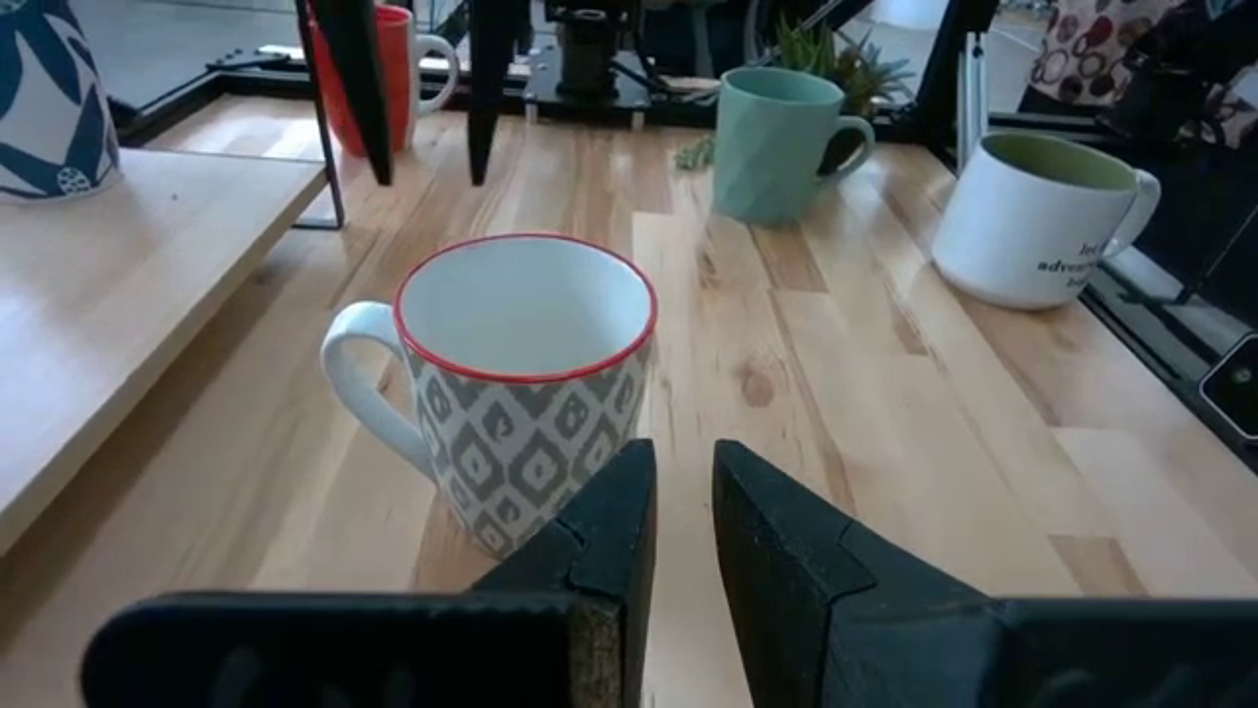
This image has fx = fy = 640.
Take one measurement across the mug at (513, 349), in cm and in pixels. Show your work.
Real size ≈ 10.9 cm
Edges: (403, 457), (613, 253)
Size in the image = sqrt((613 - 403)^2 + (457 - 253)^2) = 293 px
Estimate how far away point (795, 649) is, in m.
0.070
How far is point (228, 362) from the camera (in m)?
0.324
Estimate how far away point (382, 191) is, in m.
0.489
